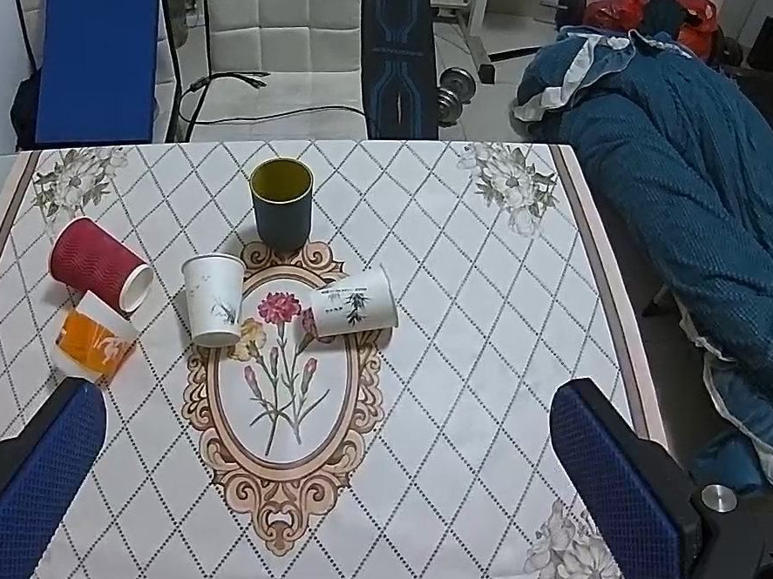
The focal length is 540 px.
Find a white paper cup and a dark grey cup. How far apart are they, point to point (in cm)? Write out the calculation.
White paper cup: at (214, 297), depth ≈ 56.7 cm
Dark grey cup: at (281, 201), depth ≈ 59.1 cm
Offset in the image plane ≈ 12.5 cm
Depth offset = 59.1 - 56.7 = 2.4 cm
Straight-line distance = √(offset in the image plane² + depth offset²) = √(12.5² + 2.4²) = 12.7 cm
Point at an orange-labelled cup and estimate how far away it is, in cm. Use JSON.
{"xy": [94, 340], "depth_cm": 52.3}
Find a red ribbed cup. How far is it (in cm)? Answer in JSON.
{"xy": [98, 266], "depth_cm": 57.5}
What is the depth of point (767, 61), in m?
2.306
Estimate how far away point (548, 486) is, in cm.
49.4
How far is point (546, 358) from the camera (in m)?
0.589
